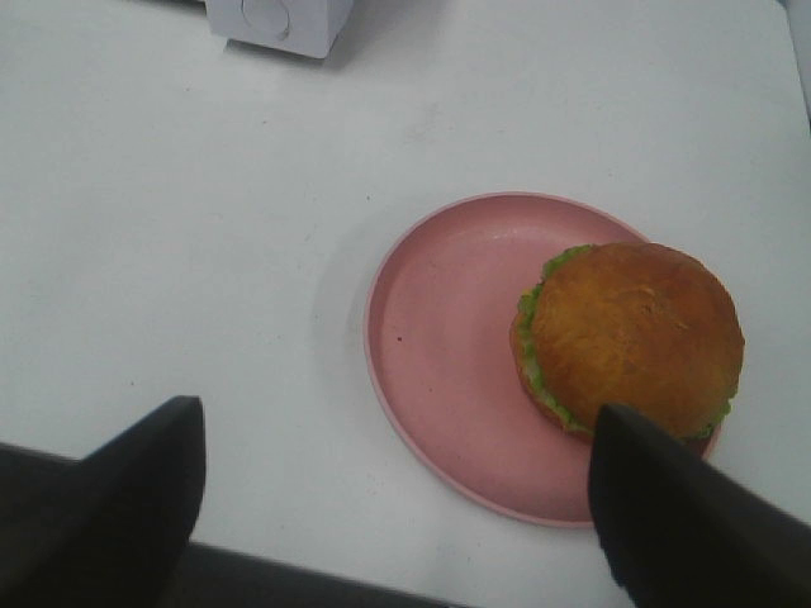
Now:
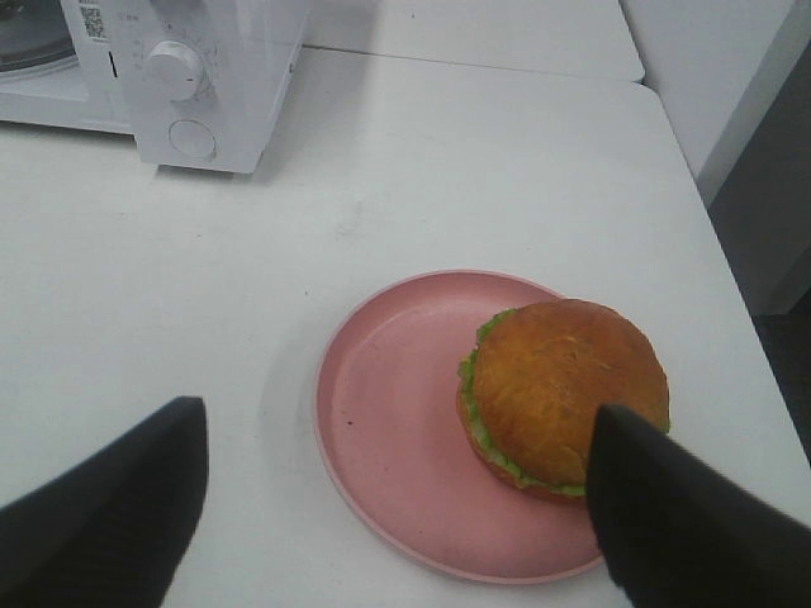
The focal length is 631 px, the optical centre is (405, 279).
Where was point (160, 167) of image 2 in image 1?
[229, 42]
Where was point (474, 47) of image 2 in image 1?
out of view
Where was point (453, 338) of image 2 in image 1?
[515, 265]
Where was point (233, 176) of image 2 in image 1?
[305, 60]
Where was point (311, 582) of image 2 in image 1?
[346, 487]
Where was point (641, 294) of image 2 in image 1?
[727, 241]
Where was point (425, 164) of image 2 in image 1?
[510, 67]
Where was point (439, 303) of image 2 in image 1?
[505, 225]
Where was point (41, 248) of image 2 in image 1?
[106, 118]
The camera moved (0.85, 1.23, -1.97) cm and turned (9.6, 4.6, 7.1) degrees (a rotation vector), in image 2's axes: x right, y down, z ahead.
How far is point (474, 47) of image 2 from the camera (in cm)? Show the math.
Same point in image 1: out of view, so can't triangulate
Depth ~ 70.4 cm
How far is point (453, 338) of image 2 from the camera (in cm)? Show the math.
Same point in image 1: (515, 265)
Lens distortion: small
With the camera's turn undone = (515, 265) rotated by (-9.6, -4.6, -7.1) degrees = (468, 360)
Shift in y = 360 - 338 = 22 px
Pixels from centre = 360 - 279 = 81 px
Depth = (focal length * move down - pixels from centre * move ahead) / shift = (631 * 1.23 - 81 * (-1.97)) / 22 = (776.13 - (-159.57)) / 22 = 935.7 / 22 = 42.5 cm
